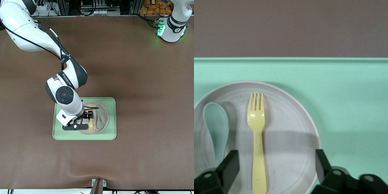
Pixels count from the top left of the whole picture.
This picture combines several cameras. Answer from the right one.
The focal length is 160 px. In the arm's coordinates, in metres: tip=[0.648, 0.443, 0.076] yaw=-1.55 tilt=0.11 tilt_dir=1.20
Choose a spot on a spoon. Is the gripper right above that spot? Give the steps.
Spoon: pixel (217, 124)
Where the gripper would land: (285, 133)
Offset right in the picture ≈ -0.103 m
Offset up in the picture ≈ 0.014 m
Picture right, in the arm's axes = (cos(yaw), sin(yaw)) = (cos(-1.55), sin(-1.55)) = (0.021, -1.000)
Picture up, in the arm's axes = (-sin(yaw), cos(yaw)) = (1.000, 0.021)
Move = offset right × picture right + offset up × picture up = -0.103 × (0.021, -1.000) + 0.014 × (1.000, 0.021) = (0.012, 0.103) m
New position = tip + move = (0.648, 0.443) + (0.012, 0.103) = (0.660, 0.546) m
Distance to move = √(0.012² + 0.103²) = 0.104 m
Lined up (within 0.02 m)? 0.104 ≥ 0.02, so no
